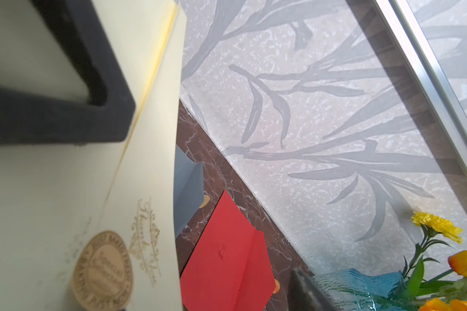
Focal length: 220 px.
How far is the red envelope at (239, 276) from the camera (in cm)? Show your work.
True span ≈ 15.2 cm
Endpoints: (193, 253), (272, 293)
Span in pixels = √((272 - 193)² + (293 - 253)²) = 89 px
Distance = focal length · true span / span in pixels = 220 · 15.2 / 89 = 37.6 cm
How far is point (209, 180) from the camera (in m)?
0.454
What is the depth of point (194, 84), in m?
0.527
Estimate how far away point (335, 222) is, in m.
0.565
